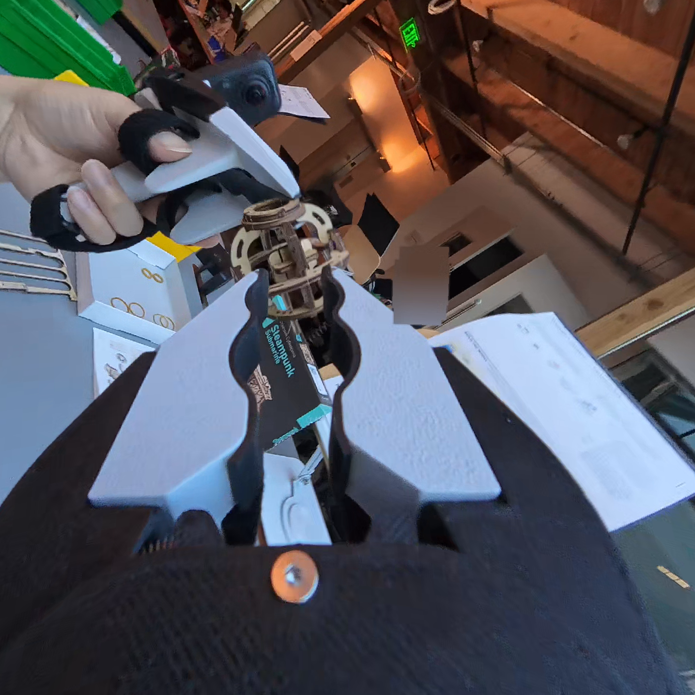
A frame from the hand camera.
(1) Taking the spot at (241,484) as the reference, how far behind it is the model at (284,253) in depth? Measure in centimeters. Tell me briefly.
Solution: 8.9 cm behind.
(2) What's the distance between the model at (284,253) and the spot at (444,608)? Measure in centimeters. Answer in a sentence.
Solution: I'd say 13.7 cm.
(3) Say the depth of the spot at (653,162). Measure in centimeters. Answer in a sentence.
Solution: I'd say 300.8 cm.
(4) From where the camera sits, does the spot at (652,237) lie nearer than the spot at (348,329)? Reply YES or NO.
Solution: NO
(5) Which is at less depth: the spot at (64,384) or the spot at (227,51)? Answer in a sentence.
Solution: It's the spot at (64,384).
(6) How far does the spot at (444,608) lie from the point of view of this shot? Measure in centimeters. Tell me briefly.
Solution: Roughly 5.3 cm.
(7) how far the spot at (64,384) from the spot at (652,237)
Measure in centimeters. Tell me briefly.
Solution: approx 525.2 cm
